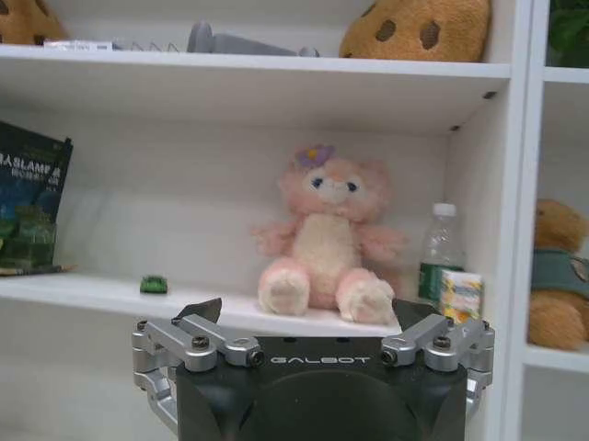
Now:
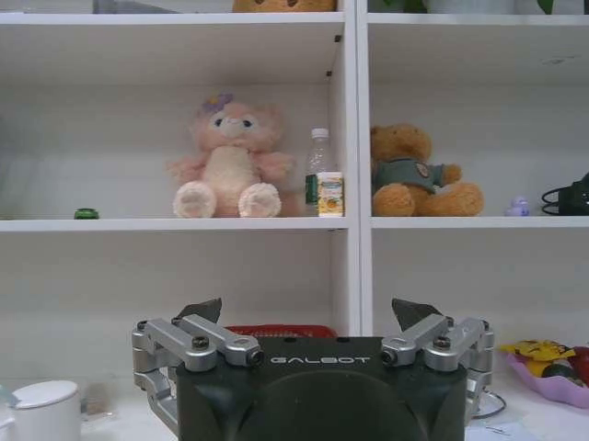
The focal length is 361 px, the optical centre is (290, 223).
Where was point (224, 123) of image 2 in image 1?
[325, 186]
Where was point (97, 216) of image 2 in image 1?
[165, 290]
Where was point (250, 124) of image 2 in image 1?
[356, 188]
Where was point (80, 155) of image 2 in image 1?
[151, 197]
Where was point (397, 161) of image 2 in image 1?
[543, 253]
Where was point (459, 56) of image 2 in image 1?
out of view
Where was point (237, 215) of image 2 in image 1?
[334, 307]
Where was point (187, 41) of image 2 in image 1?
[293, 87]
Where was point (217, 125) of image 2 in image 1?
[316, 186]
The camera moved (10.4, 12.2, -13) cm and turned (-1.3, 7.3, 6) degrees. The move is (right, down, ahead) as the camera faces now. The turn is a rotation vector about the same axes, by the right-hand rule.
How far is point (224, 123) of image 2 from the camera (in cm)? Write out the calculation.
Same point in image 1: (325, 186)
Lens distortion: small
Without the rotation = (325, 186) rotated by (1.3, -7.3, -6) degrees = (275, 177)
Shift in y = 177 - 123 = 54 px
Pixels from centre = 177 - 223 = -46 px
Depth = (focal length * move down - pixels from centre * move ahead) / shift = (361 * 12.2 - (-46) * (-13)) / 54 = (4404.2 - 598) / 54 = 3806.2 / 54 = 70.5 cm
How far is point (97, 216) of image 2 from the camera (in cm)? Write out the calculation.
Same point in image 1: (165, 290)
Lens distortion: small
Without the rotation = (165, 290) rotated by (1.3, -7.3, -6) degrees = (119, 301)
Shift in y = 301 - 216 = 85 px
Pixels from centre = 301 - 223 = 78 px
Depth = (focal length * move down - pixels from centre * move ahead) / shift = (361 * 12.2 - 78 * (-13)) / 85 = (4404.2 - (-1014)) / 85 = 5418.2 / 85 = 63.7 cm
